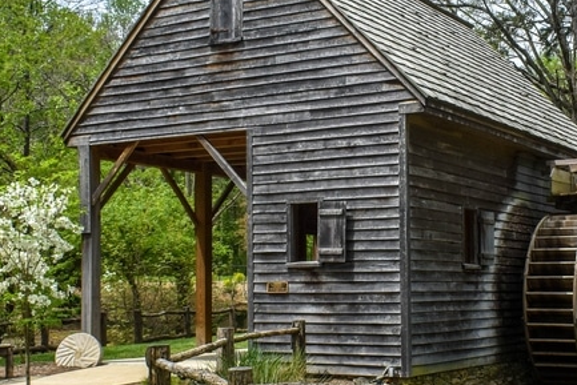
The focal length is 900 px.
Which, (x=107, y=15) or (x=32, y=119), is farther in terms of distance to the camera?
(x=107, y=15)

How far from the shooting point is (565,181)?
45.8ft

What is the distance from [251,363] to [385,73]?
4.15 metres

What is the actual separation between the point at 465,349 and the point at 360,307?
2.01 m

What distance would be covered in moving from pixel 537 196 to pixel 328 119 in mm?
4757

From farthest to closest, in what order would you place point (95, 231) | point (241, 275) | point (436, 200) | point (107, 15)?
point (107, 15), point (241, 275), point (95, 231), point (436, 200)

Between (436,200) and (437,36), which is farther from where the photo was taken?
(437,36)

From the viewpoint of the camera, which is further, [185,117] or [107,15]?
[107,15]

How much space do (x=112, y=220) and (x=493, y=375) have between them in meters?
12.1

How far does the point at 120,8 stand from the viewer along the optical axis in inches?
1461

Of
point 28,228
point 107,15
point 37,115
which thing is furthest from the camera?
point 107,15

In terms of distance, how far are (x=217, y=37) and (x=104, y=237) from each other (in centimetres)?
1074

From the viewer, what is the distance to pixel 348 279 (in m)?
11.8

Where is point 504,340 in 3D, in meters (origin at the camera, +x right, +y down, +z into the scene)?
(3.39, 2.32, 13.71)

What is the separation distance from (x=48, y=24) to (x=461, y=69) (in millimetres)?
13820

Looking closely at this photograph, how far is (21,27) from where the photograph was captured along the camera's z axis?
23710 mm

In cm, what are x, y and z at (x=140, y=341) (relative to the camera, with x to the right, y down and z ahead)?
(-365, 375, 2294)

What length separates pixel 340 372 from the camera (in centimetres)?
1177

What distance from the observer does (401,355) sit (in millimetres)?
11268

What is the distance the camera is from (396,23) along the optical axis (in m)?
14.1

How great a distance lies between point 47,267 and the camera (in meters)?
9.68

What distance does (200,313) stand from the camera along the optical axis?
629 inches

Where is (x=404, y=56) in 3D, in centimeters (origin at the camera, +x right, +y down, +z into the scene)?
(159, -186, 1237)
